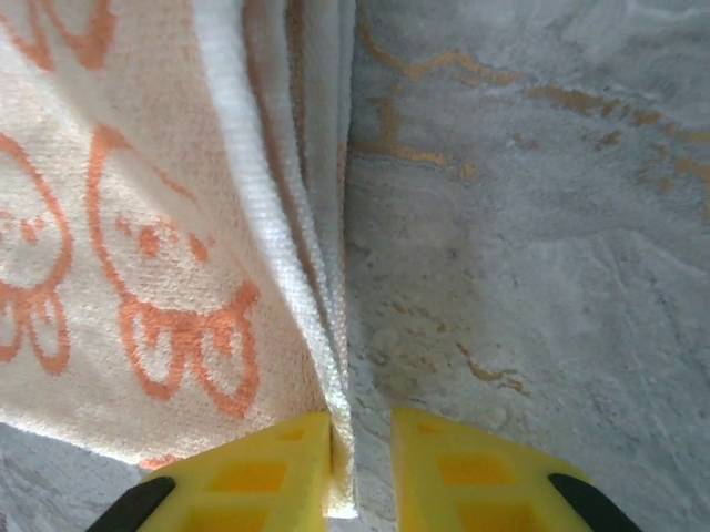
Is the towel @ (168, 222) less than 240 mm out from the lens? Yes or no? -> yes
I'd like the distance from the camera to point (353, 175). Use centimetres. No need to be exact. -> 9 cm
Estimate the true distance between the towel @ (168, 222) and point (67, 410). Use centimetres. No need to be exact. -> 7 cm
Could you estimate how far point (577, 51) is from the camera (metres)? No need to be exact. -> 0.07 m
